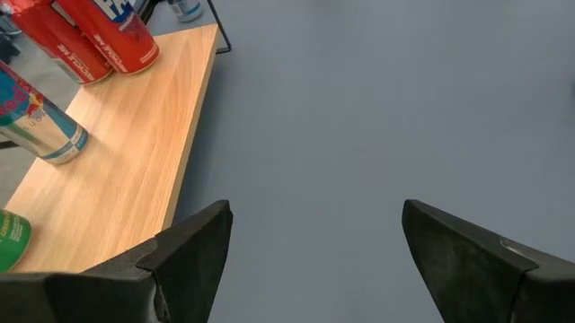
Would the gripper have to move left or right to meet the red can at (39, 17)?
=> left
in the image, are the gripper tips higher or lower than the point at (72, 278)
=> higher
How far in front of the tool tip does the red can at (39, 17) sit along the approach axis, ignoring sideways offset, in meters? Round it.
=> 0.27 meters
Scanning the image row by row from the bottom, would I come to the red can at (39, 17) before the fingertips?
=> no
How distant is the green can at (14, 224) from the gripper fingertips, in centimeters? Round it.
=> 29 centimeters
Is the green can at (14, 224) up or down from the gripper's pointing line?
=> down
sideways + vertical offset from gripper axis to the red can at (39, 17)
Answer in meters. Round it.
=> left 0.29 meters; up 0.10 meters
